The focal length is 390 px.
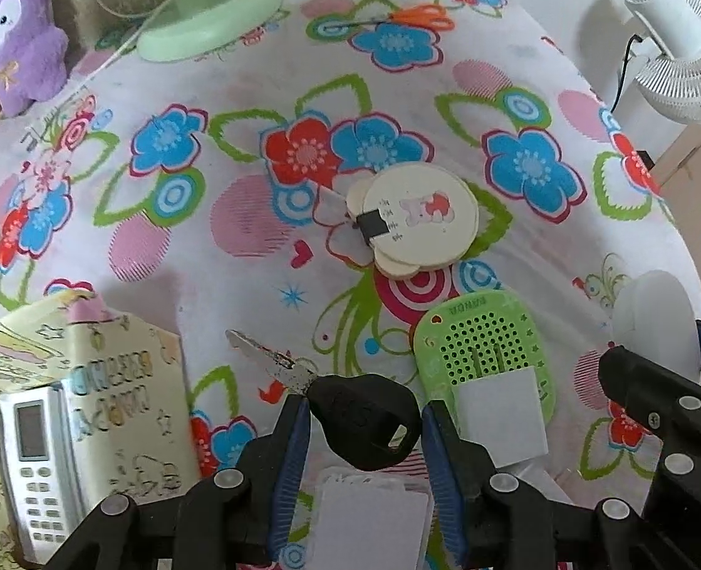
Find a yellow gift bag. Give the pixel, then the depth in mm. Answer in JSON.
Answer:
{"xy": [108, 404], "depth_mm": 125}

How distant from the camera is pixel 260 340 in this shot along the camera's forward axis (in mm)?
214

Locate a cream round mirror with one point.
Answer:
(415, 222)

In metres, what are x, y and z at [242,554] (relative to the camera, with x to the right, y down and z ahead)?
(-0.022, 0.053, 0.060)

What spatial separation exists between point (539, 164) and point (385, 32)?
0.194 metres

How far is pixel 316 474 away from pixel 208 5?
448 millimetres

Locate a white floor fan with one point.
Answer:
[691,52]

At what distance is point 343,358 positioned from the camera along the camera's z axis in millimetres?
209

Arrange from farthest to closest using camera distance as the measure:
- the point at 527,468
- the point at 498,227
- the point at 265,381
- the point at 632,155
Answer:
the point at 632,155 > the point at 498,227 > the point at 265,381 > the point at 527,468

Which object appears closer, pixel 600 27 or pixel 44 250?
pixel 44 250

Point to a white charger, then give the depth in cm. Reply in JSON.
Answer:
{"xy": [503, 416], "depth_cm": 16.4}

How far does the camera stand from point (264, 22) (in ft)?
1.065

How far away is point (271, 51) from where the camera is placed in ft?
1.003

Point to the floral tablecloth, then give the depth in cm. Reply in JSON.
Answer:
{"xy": [421, 78], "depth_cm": 28.2}

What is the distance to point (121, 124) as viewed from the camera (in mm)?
289

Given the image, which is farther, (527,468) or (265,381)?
(265,381)

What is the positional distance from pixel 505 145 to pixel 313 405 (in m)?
0.233

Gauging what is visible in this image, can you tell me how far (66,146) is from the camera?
29.1 cm

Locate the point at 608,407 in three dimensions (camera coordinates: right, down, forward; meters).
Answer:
(0.158, 0.073, 0.189)

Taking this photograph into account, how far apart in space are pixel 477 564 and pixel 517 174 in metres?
0.247

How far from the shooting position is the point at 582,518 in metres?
0.061

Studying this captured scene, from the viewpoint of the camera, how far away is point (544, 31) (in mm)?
314

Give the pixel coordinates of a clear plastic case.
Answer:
(365, 548)
